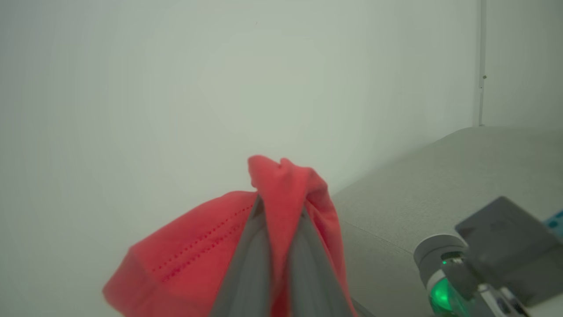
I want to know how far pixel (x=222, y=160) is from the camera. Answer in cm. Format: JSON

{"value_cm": 64}

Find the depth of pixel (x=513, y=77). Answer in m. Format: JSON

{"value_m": 0.92}

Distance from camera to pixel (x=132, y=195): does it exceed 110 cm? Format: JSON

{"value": false}

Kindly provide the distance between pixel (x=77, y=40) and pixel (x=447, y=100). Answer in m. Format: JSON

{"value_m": 1.51}

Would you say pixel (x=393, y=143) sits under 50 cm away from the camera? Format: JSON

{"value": false}

